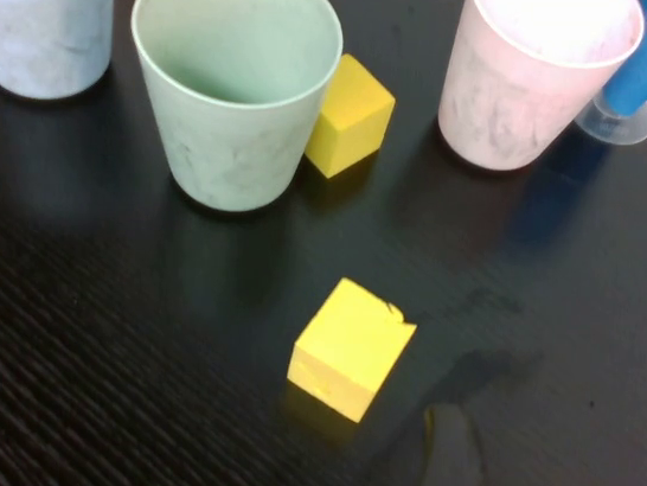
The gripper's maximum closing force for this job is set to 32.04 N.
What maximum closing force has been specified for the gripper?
32.04 N
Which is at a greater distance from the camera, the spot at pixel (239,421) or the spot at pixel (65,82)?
The spot at pixel (65,82) is farther.
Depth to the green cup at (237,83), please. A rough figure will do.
It's 352 mm away.
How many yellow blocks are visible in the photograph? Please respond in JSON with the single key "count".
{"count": 2}
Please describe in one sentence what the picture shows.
The picture shows several pastel-coloured cups and yellow blocks on a dark tabletop, with a blue object partly visible at the right edge.
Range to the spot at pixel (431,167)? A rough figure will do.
It's about 382 mm away.
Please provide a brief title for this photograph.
Cups and Blocks on a Dark Table
